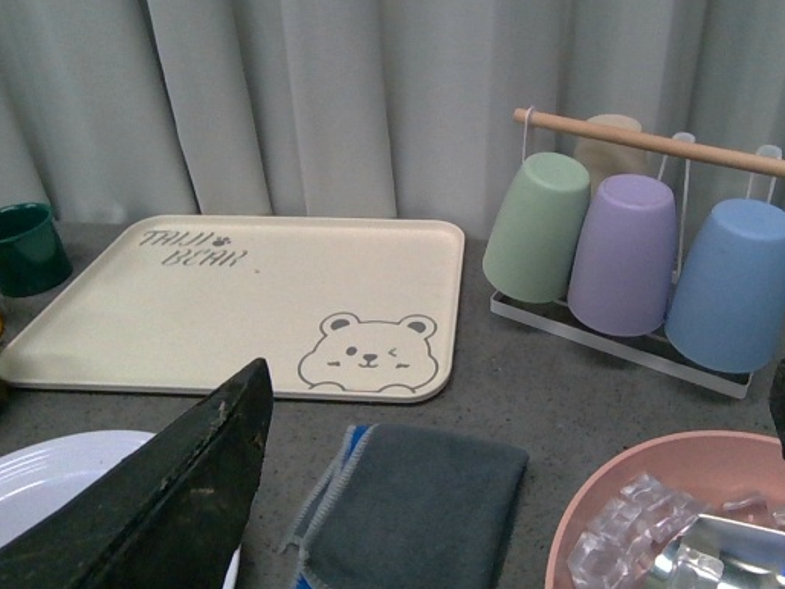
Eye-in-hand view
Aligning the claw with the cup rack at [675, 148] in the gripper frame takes 6.6 in right and 4.5 in down.
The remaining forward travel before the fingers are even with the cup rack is 15.3 in.
